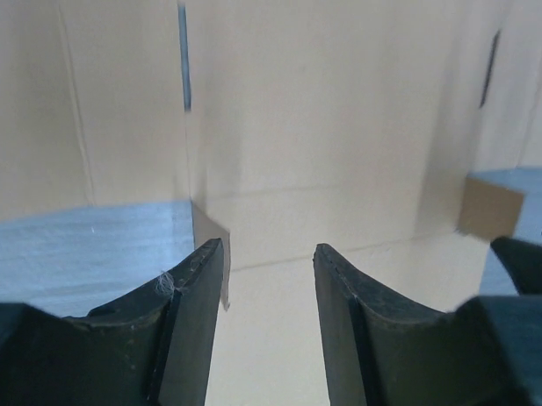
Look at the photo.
camera to the spot at pixel (x=511, y=225) distance pls
Use centimeters. Answer: About 29.4 cm.
From where this photo was taken, how far away is the spot at pixel (x=384, y=34) in centimeters? Answer: Around 24.8 cm.
So how far away from us is the spot at pixel (x=348, y=305) in this picture in centimeters? Answer: Close to 8.1 cm.
